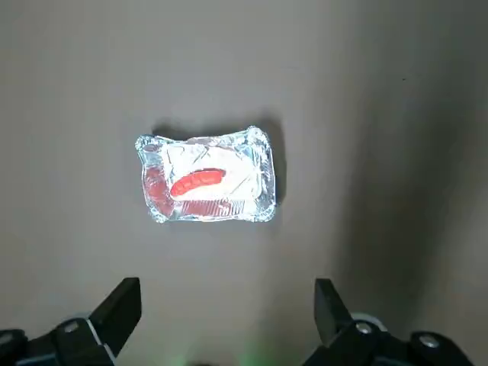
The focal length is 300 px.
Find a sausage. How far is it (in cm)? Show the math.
Pixel: (198, 181)
Endpoints: (170, 188), (225, 171)
Size in pixels = √((225 − 170)² + (188 − 171)²) = 58 px
True size ≈ 10.7 cm
Depth = focal length × true size / size in pixels = 300 × 10.7 / 58 = 55.3 cm
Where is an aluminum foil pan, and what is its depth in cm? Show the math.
Pixel: (263, 207)
Endpoints: (142, 183), (274, 172)
Size in pixels = √((274 − 142)² + (183 − 172)²) = 132 px
True size ≈ 22.9 cm
Depth = focal length × true size / size in pixels = 300 × 22.9 / 132 = 52.0 cm
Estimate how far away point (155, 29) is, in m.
0.471
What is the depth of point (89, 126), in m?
0.532
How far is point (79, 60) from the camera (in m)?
0.500
